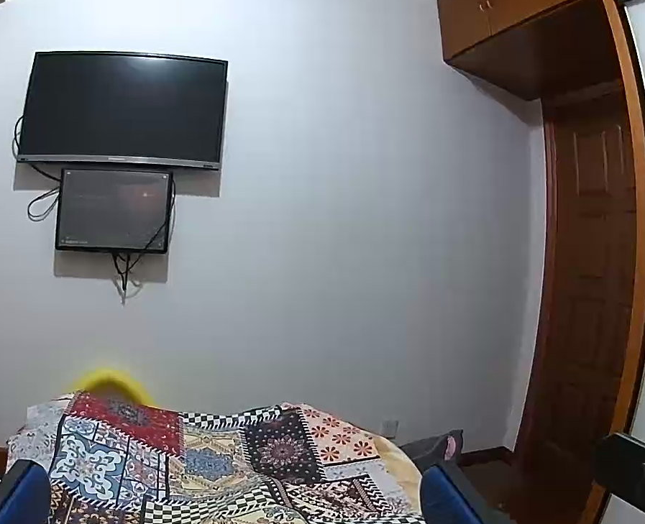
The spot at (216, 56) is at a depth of 1.60 m.
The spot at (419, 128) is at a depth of 1.97 m.
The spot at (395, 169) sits 1.91 m from the camera.
